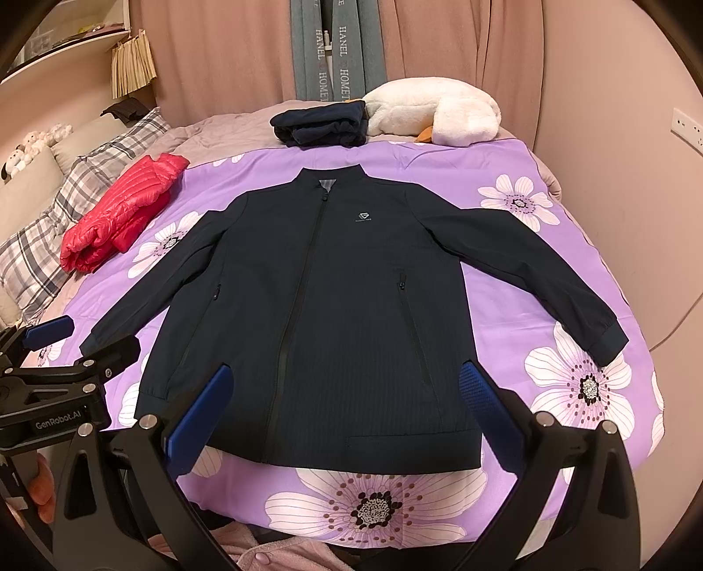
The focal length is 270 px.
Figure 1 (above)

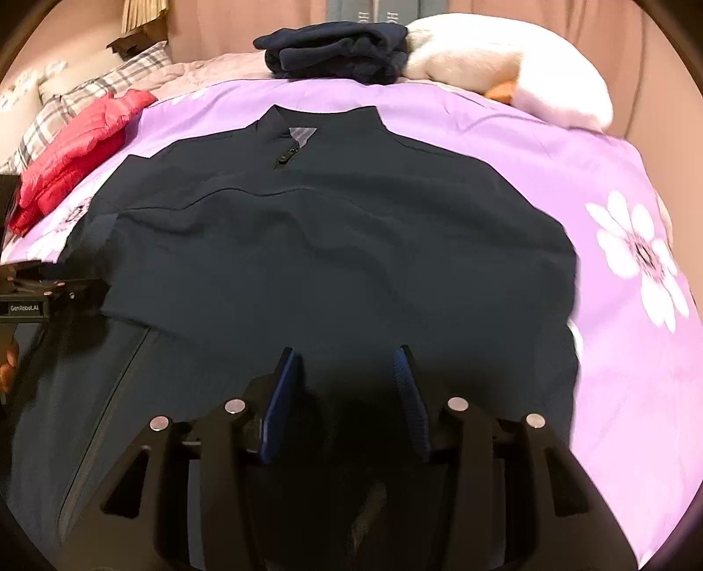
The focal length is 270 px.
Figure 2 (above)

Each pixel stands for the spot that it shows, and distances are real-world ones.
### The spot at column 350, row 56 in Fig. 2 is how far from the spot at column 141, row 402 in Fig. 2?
~52.2 cm

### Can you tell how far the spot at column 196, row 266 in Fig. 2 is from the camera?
~17.0 cm

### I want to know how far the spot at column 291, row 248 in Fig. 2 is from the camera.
~17.2 cm

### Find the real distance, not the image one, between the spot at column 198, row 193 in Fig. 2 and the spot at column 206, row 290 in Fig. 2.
~12.2 cm

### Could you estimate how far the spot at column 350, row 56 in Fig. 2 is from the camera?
~33.4 cm

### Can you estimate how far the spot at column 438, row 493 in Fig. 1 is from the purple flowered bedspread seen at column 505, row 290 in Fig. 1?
~33.1 cm

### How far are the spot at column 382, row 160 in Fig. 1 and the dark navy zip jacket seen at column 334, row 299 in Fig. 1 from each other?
~52.4 cm

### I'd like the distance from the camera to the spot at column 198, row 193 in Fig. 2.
~22.1 cm

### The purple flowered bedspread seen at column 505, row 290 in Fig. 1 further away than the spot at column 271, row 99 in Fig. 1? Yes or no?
no

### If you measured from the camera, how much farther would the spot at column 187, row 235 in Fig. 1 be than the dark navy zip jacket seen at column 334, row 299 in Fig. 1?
~16.9 cm

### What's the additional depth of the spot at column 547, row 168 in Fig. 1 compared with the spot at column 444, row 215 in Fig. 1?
~13.5 cm

